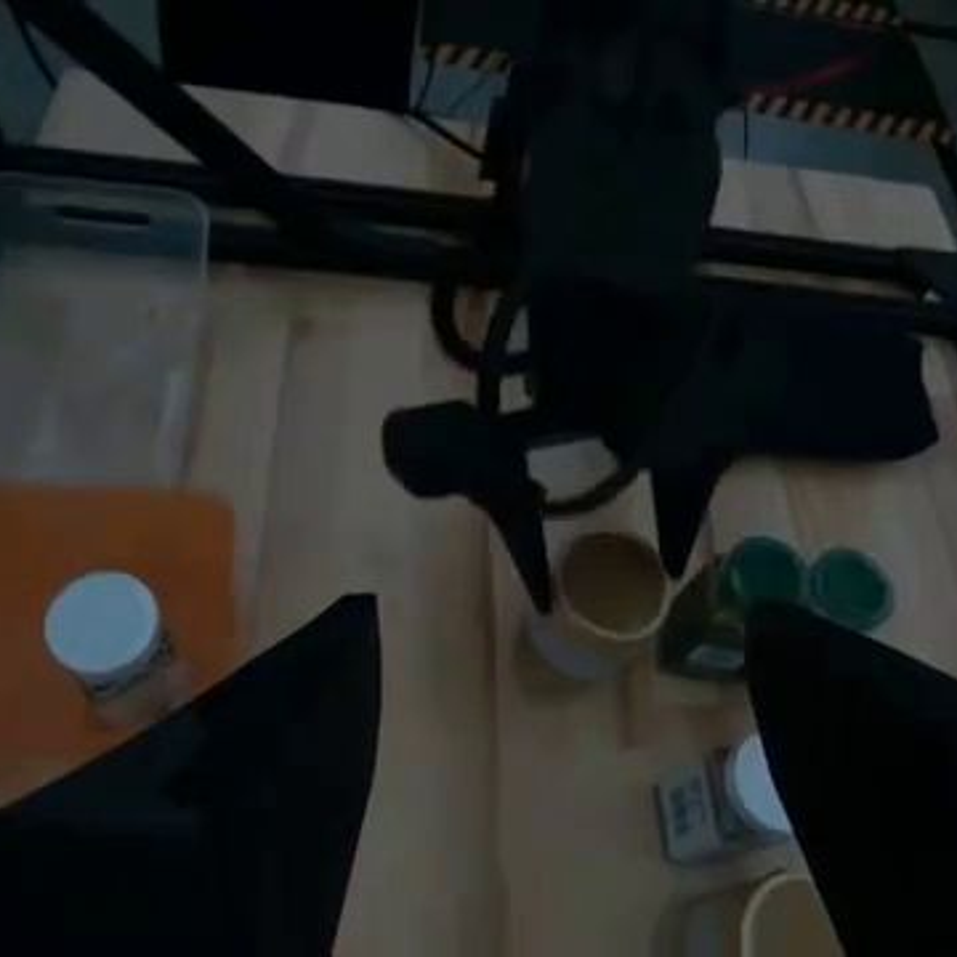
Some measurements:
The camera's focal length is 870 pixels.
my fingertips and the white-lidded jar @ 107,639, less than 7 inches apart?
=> No
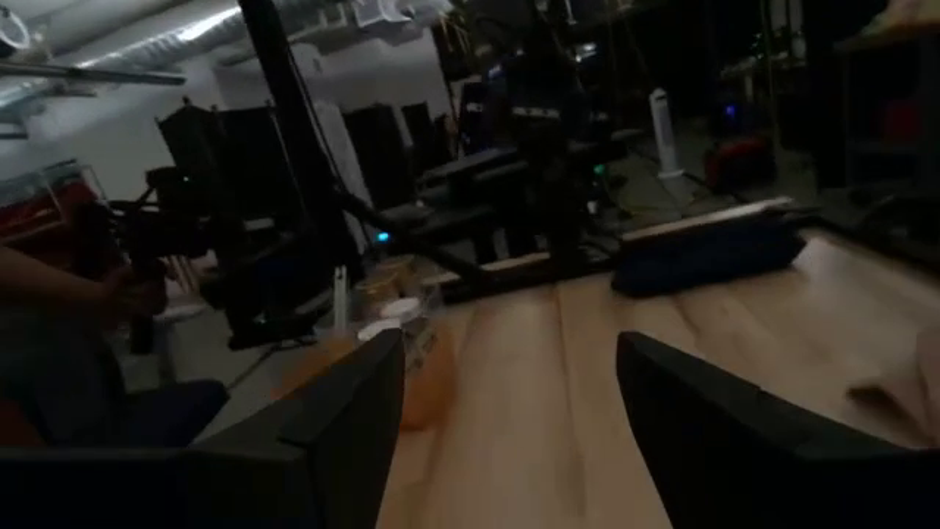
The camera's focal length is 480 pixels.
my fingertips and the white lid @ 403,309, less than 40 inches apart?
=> Yes
